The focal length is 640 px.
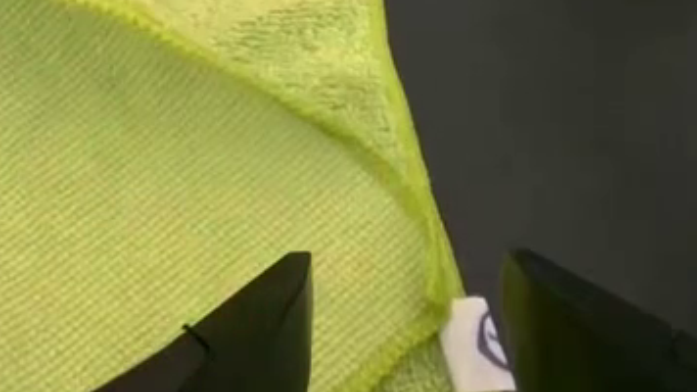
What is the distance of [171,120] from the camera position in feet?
0.529

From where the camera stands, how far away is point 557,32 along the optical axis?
187 mm

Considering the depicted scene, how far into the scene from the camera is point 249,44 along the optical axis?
17.1 cm

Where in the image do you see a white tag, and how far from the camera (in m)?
[472,349], 0.139 m

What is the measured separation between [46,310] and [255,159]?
58mm

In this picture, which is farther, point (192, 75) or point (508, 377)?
point (192, 75)

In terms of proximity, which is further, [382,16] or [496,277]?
[382,16]

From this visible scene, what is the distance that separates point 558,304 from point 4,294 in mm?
119

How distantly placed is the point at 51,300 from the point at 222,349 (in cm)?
8.8

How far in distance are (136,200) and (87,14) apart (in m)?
0.057

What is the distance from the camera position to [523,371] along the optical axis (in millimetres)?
97

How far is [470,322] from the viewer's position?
0.467 feet

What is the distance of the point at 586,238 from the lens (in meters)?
0.157

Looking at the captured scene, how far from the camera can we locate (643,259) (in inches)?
6.08

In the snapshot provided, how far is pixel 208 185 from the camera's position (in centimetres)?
15.4

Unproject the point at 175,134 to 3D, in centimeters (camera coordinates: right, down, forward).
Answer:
(-4.4, -1.6, 16.0)

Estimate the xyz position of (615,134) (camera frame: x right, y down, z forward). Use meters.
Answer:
(0.072, -0.017, 0.171)
